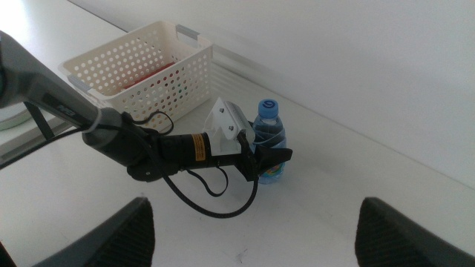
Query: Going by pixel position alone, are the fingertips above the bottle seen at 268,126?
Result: No.
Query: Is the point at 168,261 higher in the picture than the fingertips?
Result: No.
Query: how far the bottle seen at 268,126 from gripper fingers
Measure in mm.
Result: 395 millimetres.
